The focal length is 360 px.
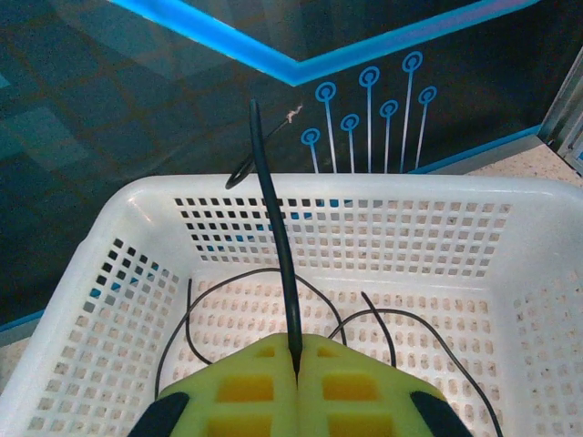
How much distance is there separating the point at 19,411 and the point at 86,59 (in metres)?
0.210

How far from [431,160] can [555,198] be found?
0.180 meters

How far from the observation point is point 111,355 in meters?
0.262

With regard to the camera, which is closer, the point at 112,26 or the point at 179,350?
the point at 112,26

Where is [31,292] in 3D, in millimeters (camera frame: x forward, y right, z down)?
(353, -262, 71)

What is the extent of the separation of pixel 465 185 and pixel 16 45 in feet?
0.906

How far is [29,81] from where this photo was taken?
8.20 inches

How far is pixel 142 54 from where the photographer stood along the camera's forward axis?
216 millimetres

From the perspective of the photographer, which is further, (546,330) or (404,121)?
(404,121)

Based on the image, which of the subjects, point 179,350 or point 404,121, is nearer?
point 179,350

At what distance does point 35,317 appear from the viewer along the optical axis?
0.372 meters

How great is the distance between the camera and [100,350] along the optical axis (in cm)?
25.4

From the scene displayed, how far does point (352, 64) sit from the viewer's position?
26.6 centimetres

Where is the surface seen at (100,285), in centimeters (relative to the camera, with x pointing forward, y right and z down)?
(25.8, -14.0, 4.6)

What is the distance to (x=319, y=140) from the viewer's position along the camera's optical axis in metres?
0.317

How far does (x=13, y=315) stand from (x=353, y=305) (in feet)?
1.152

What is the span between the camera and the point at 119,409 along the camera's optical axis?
0.262 m

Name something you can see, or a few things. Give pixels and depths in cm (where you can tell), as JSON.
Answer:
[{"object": "black cable", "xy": [273, 218]}, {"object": "white basket", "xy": [364, 187], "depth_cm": 24.7}]
